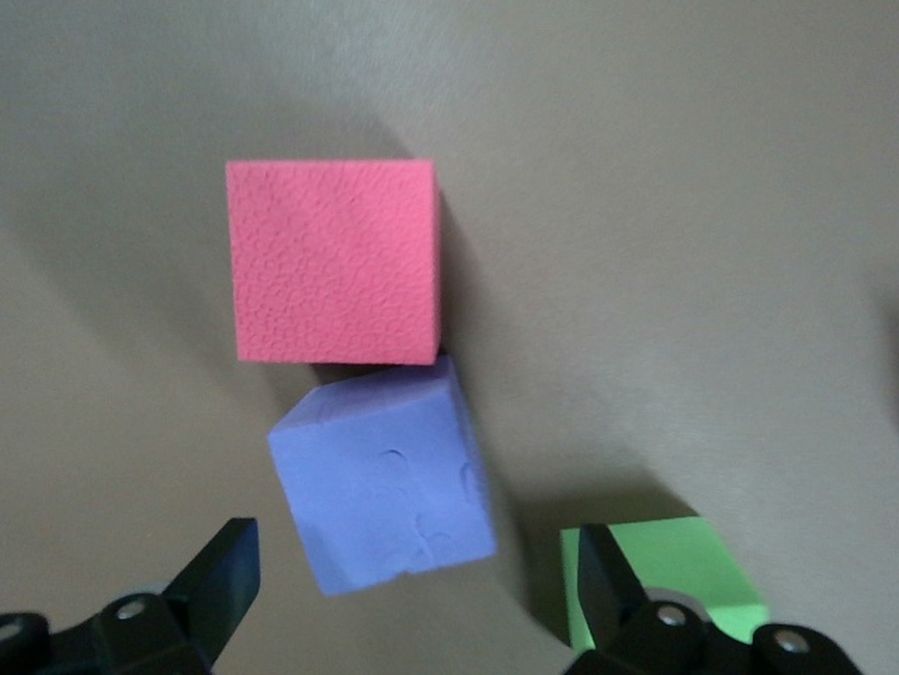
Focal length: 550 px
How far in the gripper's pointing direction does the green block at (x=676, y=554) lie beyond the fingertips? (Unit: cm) 4.3 cm
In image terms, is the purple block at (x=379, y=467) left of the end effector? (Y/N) Y
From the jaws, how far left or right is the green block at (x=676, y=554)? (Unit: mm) right by 96 mm
